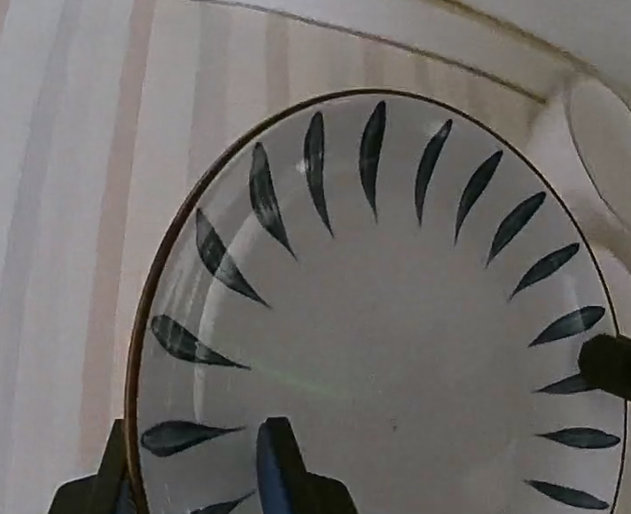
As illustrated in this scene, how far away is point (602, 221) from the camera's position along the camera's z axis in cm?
37.0

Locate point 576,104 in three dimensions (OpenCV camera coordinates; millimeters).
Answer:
(211, -119, 390)

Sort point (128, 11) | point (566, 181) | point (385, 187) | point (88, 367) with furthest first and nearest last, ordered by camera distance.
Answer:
point (566, 181) > point (128, 11) > point (88, 367) > point (385, 187)

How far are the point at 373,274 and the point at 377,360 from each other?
0.083 ft

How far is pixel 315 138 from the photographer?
0.521 feet

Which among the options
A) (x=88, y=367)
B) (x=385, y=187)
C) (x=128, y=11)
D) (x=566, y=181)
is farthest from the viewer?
(x=566, y=181)

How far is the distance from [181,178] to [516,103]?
11.49 inches

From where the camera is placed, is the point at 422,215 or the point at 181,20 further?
the point at 181,20

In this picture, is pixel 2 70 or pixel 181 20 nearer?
pixel 2 70

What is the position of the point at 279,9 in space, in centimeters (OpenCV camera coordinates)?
(-1.7, -16.8, 35.1)

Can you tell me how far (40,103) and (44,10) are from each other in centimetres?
6.7

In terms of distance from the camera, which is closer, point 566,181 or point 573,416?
point 573,416

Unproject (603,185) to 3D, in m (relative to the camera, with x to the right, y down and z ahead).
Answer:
(0.233, -0.058, 0.395)

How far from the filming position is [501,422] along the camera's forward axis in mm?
177

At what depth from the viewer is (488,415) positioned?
0.575 feet

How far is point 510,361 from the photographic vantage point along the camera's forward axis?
0.183 meters

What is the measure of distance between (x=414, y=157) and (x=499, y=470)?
107mm

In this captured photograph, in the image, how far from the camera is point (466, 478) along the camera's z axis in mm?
166

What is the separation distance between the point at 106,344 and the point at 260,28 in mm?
215

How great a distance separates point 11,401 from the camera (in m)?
0.214

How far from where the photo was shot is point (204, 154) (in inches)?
11.30

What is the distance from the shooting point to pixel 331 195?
0.161 metres

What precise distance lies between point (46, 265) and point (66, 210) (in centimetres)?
3.0
